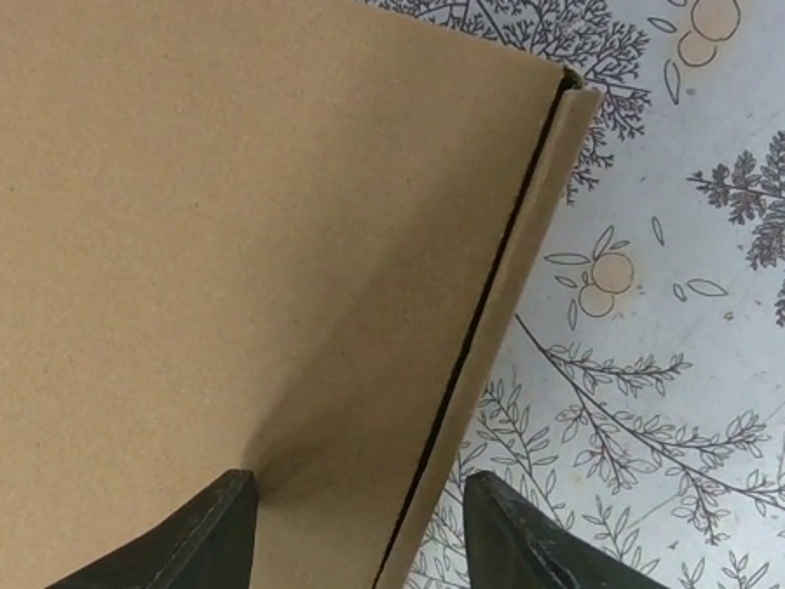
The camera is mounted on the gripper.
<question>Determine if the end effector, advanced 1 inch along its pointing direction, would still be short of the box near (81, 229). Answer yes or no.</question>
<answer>yes</answer>
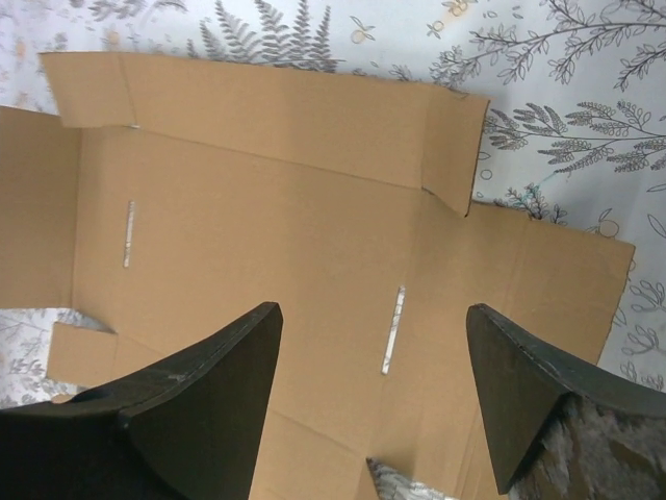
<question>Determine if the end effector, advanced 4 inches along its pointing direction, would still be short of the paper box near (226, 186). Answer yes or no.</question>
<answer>yes</answer>
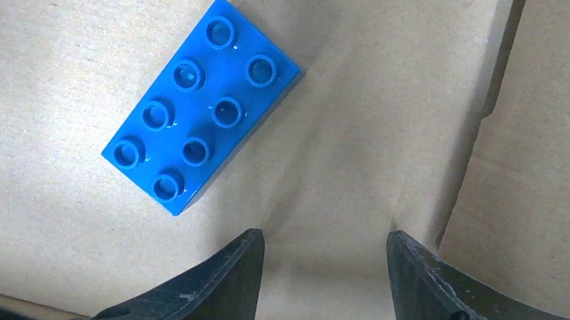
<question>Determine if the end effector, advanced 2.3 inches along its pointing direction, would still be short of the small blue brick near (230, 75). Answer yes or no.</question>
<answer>no</answer>
